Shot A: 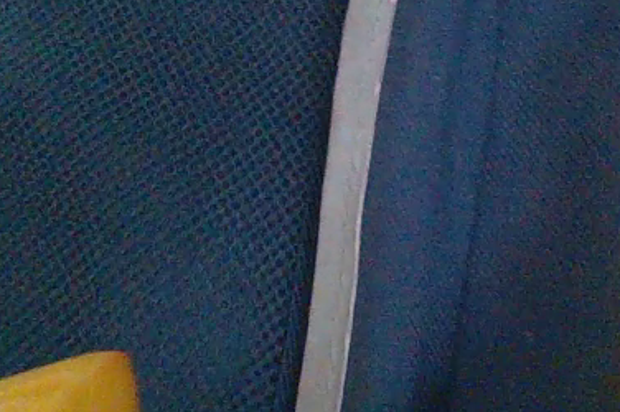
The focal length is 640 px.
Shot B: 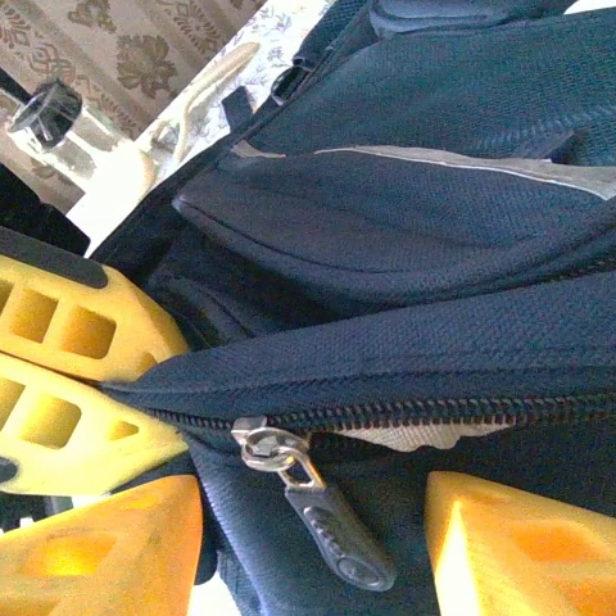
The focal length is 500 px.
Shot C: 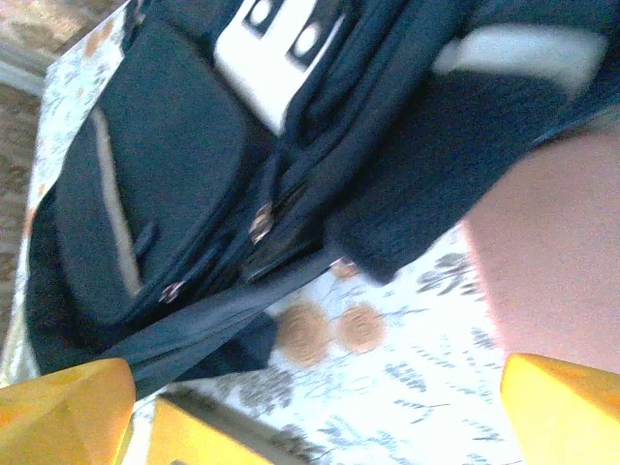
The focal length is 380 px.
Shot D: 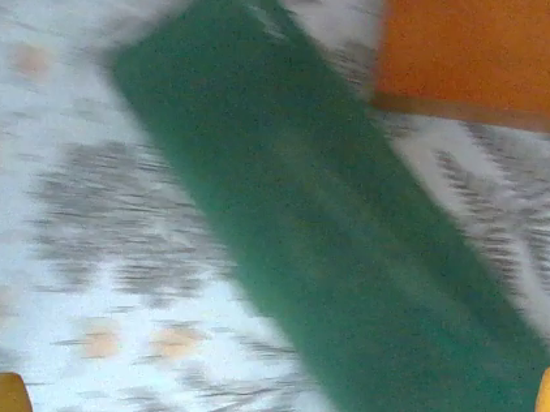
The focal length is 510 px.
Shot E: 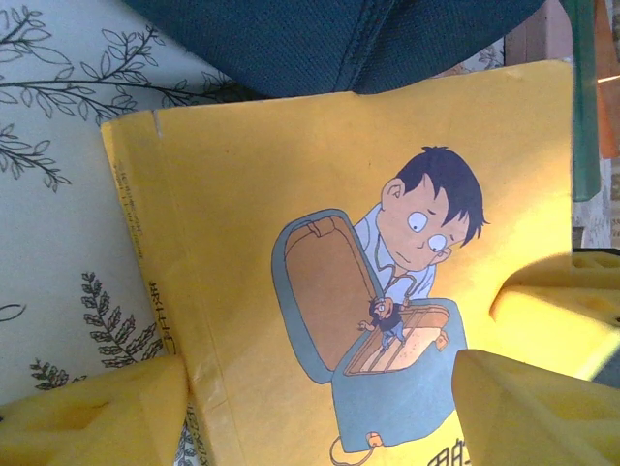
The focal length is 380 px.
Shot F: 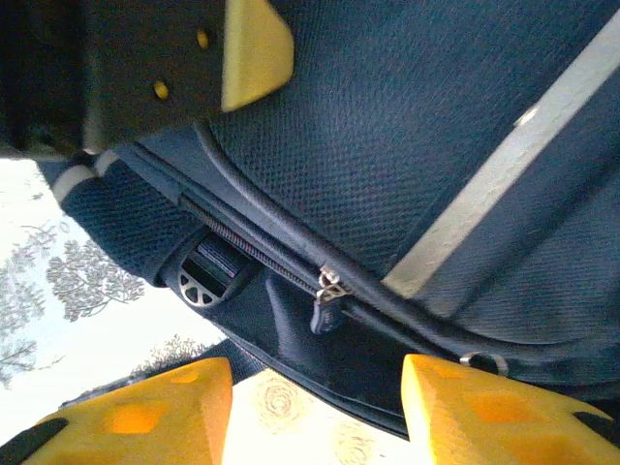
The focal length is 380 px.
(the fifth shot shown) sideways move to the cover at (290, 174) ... Left: 0.008m.
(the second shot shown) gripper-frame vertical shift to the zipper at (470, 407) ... Up: 0.025m.
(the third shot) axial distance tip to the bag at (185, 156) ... 0.152m.
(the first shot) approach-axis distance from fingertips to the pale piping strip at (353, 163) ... 0.022m.
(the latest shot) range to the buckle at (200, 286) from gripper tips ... 0.103m.
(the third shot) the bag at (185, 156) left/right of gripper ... Left.
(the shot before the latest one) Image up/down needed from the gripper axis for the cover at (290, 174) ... Up.
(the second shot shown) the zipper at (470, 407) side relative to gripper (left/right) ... Right.
